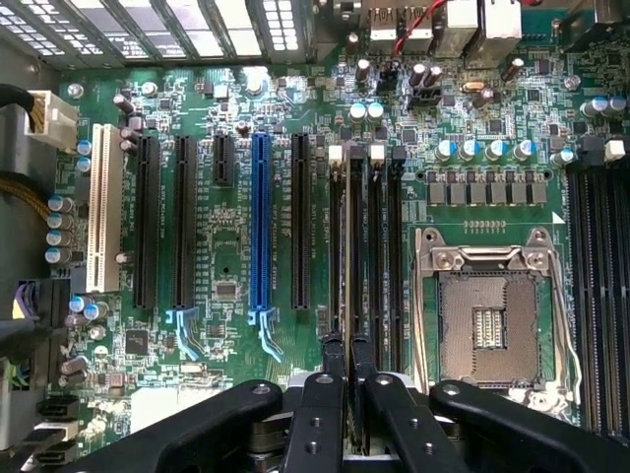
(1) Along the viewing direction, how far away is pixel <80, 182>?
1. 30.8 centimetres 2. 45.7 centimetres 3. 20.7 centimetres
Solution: 3
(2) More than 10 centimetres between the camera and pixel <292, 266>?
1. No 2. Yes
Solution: 2
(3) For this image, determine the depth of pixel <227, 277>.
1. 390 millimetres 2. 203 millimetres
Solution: 2
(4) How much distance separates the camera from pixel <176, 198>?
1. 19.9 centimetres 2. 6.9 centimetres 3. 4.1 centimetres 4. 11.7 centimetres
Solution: 1
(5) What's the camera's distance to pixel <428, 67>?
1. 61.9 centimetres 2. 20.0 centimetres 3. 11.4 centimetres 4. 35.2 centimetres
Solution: 2
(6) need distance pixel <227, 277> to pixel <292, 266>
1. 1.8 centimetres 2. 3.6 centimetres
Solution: 2
